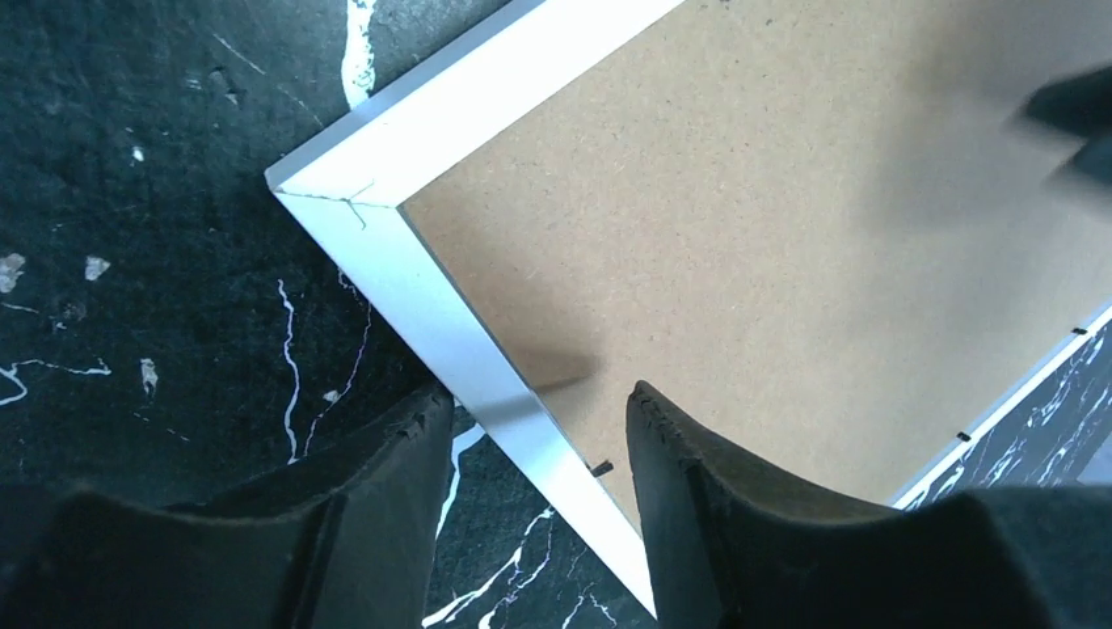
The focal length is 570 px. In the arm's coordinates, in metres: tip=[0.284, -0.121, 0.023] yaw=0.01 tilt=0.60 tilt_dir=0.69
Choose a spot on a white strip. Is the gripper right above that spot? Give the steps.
White strip: at (1056, 361)
Where the gripper would land: (531, 381)
Error right in the picture: about 0.379 m
Error up in the picture: about -0.112 m (measured parallel to the ground, though from here the point appears above the landing spot)
Picture right, in the arm's axes = (cos(yaw), sin(yaw)) = (cos(0.01), sin(0.01)) = (1.000, 0.010)
Picture up, in the arm's axes = (-sin(yaw), cos(yaw)) = (-0.010, 1.000)
Move = error right * picture right + error up * picture up = 0.379 * (1.000, 0.010) + (-0.112) * (-0.010, 1.000) = (0.380, -0.108) m
New position = tip + move = (0.284, -0.121) + (0.380, -0.108) = (0.664, -0.229) m
Length of the move = sqrt(0.380^2 + (-0.108)^2) = 0.395 m
Lined up (within 0.02 m)? 0.395 >= 0.02, so no
